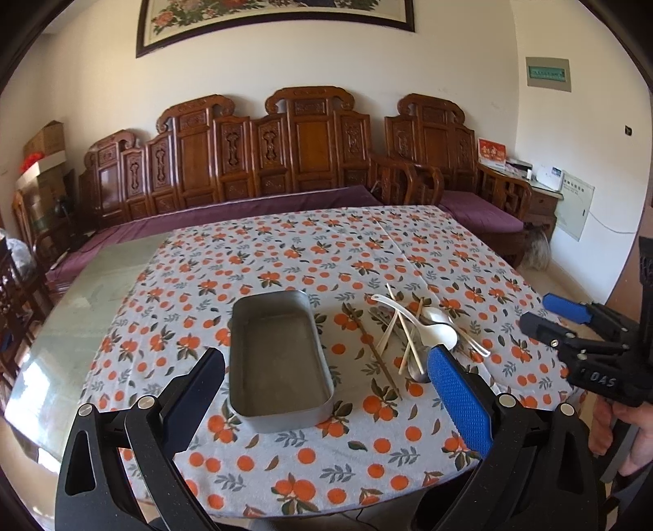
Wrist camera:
In this image, which is closer: the carved wooden bench seen at 286,163 or the surface at 494,410? Answer: Of the carved wooden bench seen at 286,163 and the surface at 494,410, nearest the camera position is the surface at 494,410.
What depth does the camera see the surface at 421,199 at? Answer: From where the picture was taken, the surface at 421,199 is about 1088 millimetres away.
What's the as-the-crow-flies distance from the rectangular grey metal tin seen at 280,359 to the dark brown chopstick seen at 374,350? Answer: The distance of the rectangular grey metal tin seen at 280,359 from the dark brown chopstick seen at 374,350 is about 140 millimetres.
Guess how far the rectangular grey metal tin seen at 280,359 is from the lens. Answer: Along the camera's viewing axis, the rectangular grey metal tin seen at 280,359 is 355 millimetres out.
Depth of the dark brown chopstick seen at 374,350 from the viewer? Answer: The distance from the camera to the dark brown chopstick seen at 374,350 comes out to 358 millimetres.
Distance of the surface at 207,220 from the lens? Answer: The z-distance from the camera to the surface at 207,220 is 1110 millimetres.
Report the depth value at the table seen at 351,466. Answer: The table seen at 351,466 appears at a camera distance of 227 millimetres.
What's the distance from my viewpoint to the surface at 231,195? Answer: The surface at 231,195 lies at roughly 1342 millimetres from the camera.
